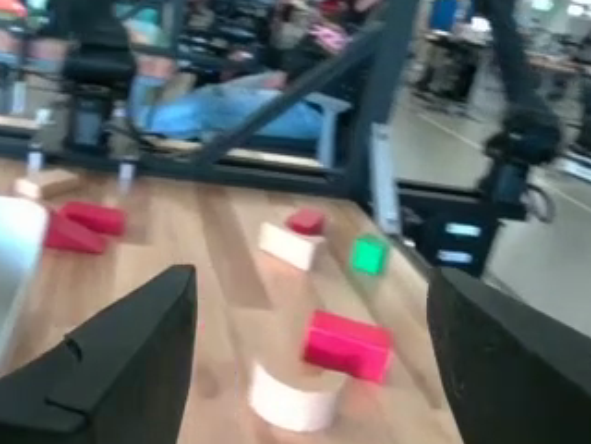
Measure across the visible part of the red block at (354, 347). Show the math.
Actual size ≈ 6.4 cm
Opposite edges: (305, 334), (390, 358)
Apparent size = √((390 − 305)² + (358 − 334)²) = 88 px
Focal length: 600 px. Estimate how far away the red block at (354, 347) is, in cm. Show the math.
Depth = focal length × actual size / apparent size = 600 × 6.4 / 88 = 43.6 cm
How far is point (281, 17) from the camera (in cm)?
210.5
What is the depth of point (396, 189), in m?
0.861
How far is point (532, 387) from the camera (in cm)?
7.5
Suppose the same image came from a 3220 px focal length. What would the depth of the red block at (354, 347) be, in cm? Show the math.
Depth = focal length × actual size / apparent size = 3220 × 6.4 / 88 = 234.2 cm
